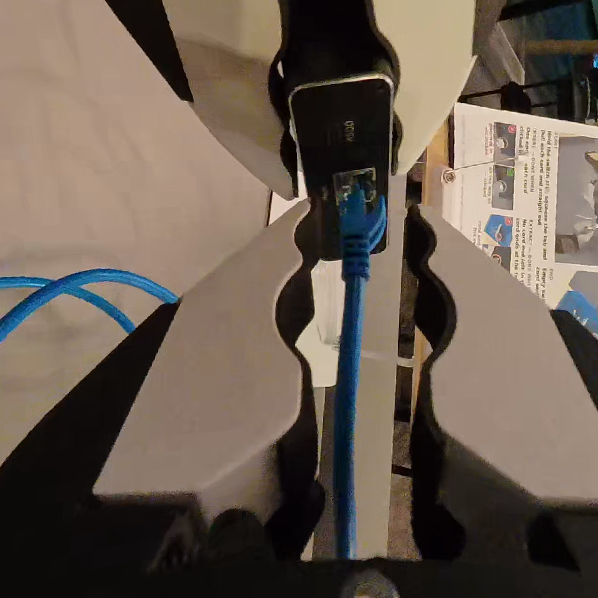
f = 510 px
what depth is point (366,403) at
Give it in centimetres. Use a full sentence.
From the look of it, point (366,403) is 67.8 cm from the camera.
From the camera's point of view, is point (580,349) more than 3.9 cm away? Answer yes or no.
Yes
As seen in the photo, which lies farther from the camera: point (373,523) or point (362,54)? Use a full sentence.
Of the pair point (373,523) and point (362,54), the one farther out is point (373,523).
